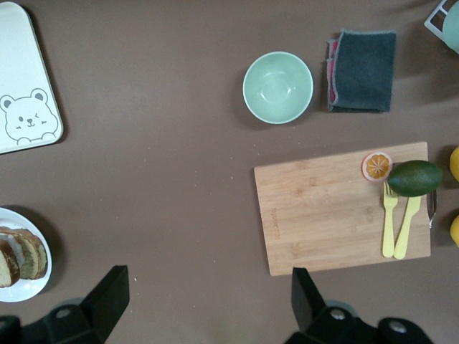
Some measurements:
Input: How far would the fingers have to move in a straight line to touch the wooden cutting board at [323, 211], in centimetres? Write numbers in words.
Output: Forty-three centimetres.
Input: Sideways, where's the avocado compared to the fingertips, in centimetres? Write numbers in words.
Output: Thirty-three centimetres right.
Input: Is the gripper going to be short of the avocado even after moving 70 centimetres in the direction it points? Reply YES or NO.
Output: NO.
